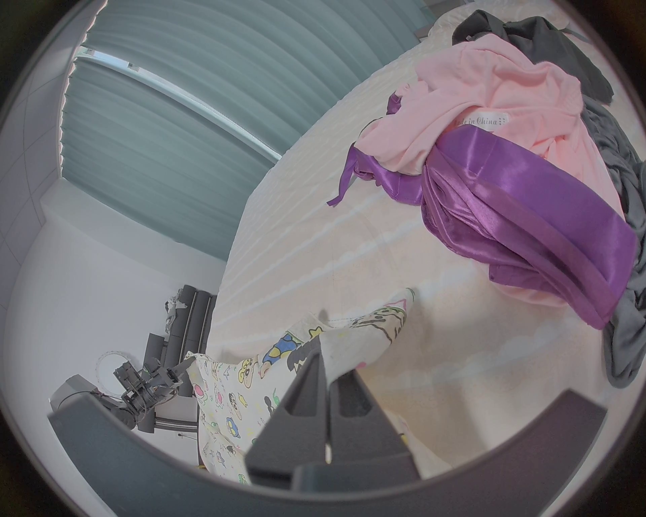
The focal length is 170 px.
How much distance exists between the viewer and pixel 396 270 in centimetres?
17.6

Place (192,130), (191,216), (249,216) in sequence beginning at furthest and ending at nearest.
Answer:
(191,216) > (192,130) > (249,216)

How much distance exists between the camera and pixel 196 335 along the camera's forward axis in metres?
1.529

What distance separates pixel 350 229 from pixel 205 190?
1.726 meters

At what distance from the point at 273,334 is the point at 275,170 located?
0.895m

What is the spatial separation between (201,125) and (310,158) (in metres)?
1.162

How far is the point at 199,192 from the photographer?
1.395 meters

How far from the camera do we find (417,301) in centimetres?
14.7

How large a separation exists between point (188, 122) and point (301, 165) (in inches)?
46.99

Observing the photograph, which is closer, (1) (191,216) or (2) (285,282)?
(2) (285,282)

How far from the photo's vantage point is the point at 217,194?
57.67 inches

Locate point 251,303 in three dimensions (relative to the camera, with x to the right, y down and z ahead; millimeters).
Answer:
(-172, 108, 399)

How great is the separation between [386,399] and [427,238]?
0.528 feet

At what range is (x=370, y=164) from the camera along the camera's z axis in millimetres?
222

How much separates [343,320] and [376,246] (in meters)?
0.097

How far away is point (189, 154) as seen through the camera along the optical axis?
3.560 feet

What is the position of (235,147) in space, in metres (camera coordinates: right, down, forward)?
(-0.690, -0.882, 1.143)

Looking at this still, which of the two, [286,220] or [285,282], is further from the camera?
[286,220]

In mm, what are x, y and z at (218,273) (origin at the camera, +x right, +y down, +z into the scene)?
(-1374, 190, 2081)

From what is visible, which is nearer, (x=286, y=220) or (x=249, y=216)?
(x=286, y=220)

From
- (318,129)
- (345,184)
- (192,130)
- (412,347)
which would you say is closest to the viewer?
(412,347)

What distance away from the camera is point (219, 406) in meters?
0.252

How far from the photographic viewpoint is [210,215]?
164.3 cm
